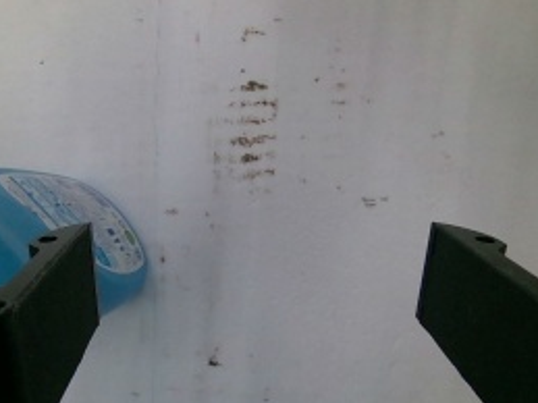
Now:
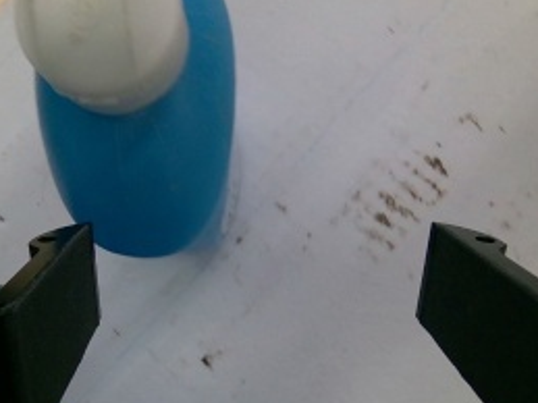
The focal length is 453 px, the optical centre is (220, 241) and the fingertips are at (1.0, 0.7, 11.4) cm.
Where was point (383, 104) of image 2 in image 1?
[179, 77]
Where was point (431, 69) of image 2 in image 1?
[192, 20]
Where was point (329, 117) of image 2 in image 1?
[149, 119]
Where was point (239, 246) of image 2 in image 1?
[166, 263]
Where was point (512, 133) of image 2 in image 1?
[286, 17]
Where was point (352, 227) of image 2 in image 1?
[232, 182]
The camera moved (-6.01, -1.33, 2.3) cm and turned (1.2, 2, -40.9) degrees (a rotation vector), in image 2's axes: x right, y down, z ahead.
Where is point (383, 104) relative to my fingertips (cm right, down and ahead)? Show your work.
Match in image 1: (179, 77)
Lens distortion: small
Corrected for the turn = (179, 77) rotated by (-1.2, -2, 40.9) degrees = (278, 95)
Disparity in x = 278 - 383 = -105 px
Pixels from centre = 278 - 220 = 58 px
Depth = (focal length · move right - pixels from centre · move ahead) / disparity = (453 · (-6.01) - 58 · 2.3) / (-105) = (-2722.53 - 133.4) / (-105) = -2855.93 / (-105) = 27.2 cm
Right of the camera = (x - centre x) · depth / focal length = (383 - 220) · 27.2 / 453 = 9.8 cm
Down from the camera = (y - centre y) · depth / focal length = (104 - 241) · 27.2 / 453 = -8.2 cm
From the fingertips = (right, down, depth) - fingertips = (9.8, -8.2, 27.2) - (1.0, 0.7, 11.4) = (8.8, -8.9, 15.8) cm
Between the fingers? no
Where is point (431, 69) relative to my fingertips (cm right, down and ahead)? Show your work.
Match in image 1: (192, 20)
Lens distortion: small
Corrected for the turn = (192, 20) rotated by (-1.2, -2, 40.9) degrees = (324, 61)
Disparity in x = 324 - 431 = -107 px
Pixels from centre = 324 - 220 = 104 px
Depth = (focal length · move right - pixels from centre · move ahead) / disparity = (453 · (-6.01) - 104 · 2.3) / (-107) = (-2722.53 - 239.2) / (-107) = -2961.73 / (-107) = 27.7 cm
Right of the camera = (x - centre x) · depth / focal length = (431 - 220) · 27.7 / 453 = 12.9 cm
Down from the camera = (y - centre y) · depth / focal length = (69 - 241) · 27.7 / 453 = -10.5 cm
From the fingertips = (right, down, depth) - fingertips = (12.9, -10.5, 27.7) - (1.0, 0.7, 11.4) = (11.9, -11.2, 16.3) cm
Between the fingers? no
